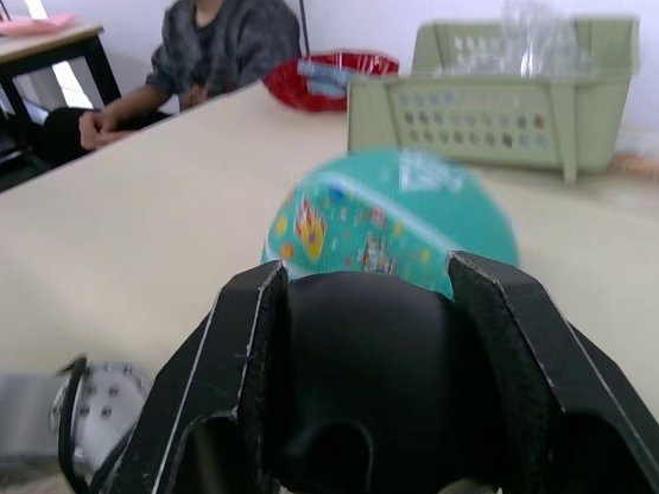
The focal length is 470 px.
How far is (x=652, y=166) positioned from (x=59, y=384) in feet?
1.823

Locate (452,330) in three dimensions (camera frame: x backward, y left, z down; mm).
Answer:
(-79, -21, 14)

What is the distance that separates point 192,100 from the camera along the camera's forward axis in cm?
125.9

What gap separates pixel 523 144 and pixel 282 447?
507 mm

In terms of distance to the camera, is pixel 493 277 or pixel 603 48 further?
pixel 603 48

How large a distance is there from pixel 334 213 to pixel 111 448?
0.583 feet

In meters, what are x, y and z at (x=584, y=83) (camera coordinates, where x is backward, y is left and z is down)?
(-0.441, -0.242, -0.155)

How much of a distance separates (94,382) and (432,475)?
264mm

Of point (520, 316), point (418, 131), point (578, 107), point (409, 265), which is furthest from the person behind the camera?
point (418, 131)

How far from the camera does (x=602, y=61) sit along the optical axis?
56.6cm

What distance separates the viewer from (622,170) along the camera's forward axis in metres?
0.490

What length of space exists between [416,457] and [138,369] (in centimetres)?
26.2

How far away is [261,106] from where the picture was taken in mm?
815

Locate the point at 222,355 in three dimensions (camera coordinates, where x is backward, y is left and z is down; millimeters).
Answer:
(-63, 15, 15)

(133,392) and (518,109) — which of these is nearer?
(133,392)

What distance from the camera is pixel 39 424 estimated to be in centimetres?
26.1

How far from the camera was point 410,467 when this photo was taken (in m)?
0.063

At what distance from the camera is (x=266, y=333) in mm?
72

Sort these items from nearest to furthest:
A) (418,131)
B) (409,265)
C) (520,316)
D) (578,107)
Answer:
(520,316) < (409,265) < (578,107) < (418,131)

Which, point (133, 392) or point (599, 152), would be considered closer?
point (133, 392)

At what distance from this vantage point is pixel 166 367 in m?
0.063

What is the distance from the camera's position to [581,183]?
0.495 meters
